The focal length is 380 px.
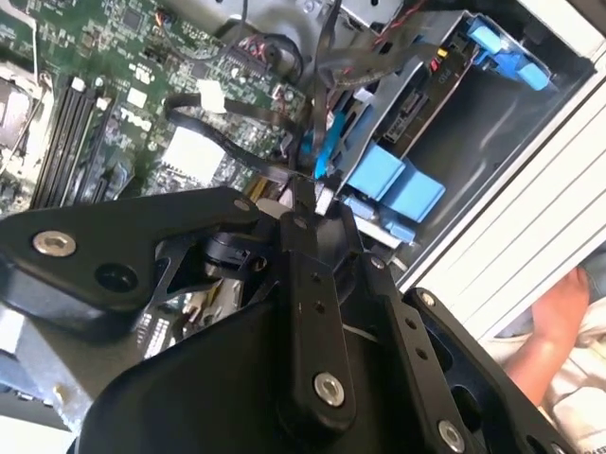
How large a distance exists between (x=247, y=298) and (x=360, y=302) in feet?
0.111

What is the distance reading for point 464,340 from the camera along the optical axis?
0.101 meters

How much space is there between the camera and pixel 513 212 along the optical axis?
1.331 feet

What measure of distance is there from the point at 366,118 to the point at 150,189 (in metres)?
0.219

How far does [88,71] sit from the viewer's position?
0.965 feet

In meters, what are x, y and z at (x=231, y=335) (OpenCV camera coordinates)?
(-0.014, 0.022, 0.075)

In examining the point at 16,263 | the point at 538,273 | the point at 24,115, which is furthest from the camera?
the point at 538,273

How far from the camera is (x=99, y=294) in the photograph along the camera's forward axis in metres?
0.063

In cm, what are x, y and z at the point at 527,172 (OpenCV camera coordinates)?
(23.3, -5.6, 38.5)

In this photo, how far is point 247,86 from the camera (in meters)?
0.307

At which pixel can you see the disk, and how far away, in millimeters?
(414, 98), 193 millimeters

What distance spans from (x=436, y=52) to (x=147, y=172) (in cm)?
26.3

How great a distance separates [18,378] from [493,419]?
101 mm

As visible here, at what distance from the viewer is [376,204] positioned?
229 millimetres

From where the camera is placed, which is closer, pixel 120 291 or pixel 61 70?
pixel 120 291

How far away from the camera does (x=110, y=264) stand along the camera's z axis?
2.73 inches

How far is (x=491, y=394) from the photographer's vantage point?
8.8 centimetres

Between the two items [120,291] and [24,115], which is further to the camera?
[24,115]
